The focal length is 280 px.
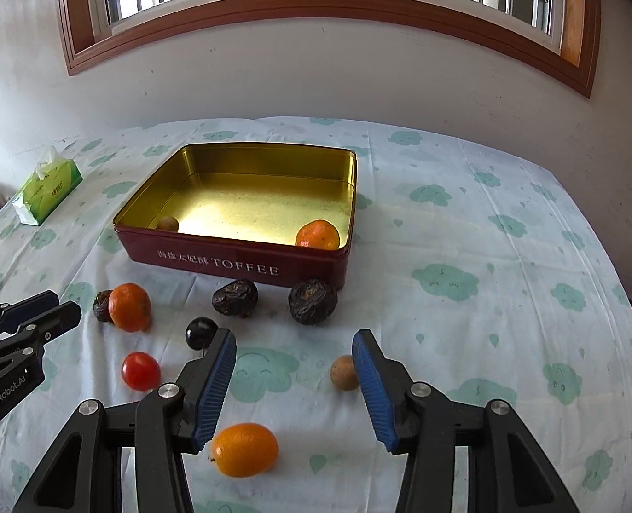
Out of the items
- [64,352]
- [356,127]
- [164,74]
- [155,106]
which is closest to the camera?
[64,352]

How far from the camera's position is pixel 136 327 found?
0.19 m

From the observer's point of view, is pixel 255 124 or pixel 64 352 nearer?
pixel 64 352

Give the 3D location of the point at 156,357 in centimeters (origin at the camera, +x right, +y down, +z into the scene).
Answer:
(-12.8, 8.2, 19.3)

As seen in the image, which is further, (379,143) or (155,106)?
(155,106)

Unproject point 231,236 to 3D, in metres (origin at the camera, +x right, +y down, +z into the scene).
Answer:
(-0.089, -0.022, 0.290)

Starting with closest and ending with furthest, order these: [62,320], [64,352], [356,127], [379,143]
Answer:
[62,320]
[64,352]
[379,143]
[356,127]

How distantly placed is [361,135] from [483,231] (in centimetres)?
27.6

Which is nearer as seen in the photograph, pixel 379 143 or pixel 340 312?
pixel 340 312

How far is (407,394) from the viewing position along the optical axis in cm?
7.4

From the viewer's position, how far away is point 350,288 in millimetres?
249

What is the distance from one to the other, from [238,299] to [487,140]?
696 millimetres

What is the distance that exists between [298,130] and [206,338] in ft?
1.34

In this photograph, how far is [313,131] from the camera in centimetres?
47.7

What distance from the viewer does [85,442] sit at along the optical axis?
0.137 feet

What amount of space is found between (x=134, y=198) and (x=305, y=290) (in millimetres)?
218

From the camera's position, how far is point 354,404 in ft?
0.59

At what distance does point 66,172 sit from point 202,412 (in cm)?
54.0

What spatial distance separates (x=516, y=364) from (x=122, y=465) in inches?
13.06

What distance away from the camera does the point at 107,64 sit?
0.53m

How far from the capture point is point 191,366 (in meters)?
0.09

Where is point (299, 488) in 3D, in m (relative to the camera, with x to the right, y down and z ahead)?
(-0.007, 0.149, 0.137)

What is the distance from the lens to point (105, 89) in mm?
582
